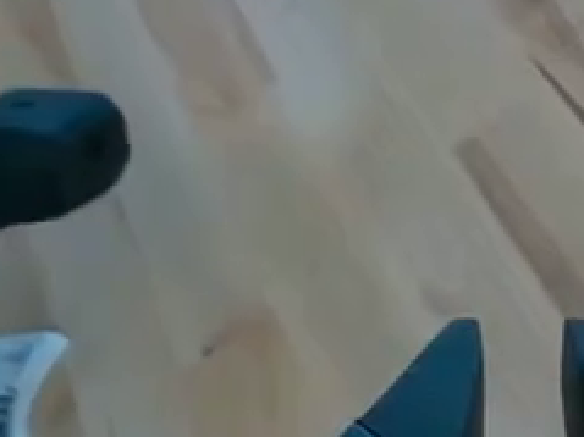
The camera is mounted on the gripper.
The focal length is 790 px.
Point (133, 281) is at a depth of 34.3 cm.
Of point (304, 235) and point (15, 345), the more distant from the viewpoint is point (15, 345).
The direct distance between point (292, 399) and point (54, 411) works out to 10.6 cm.
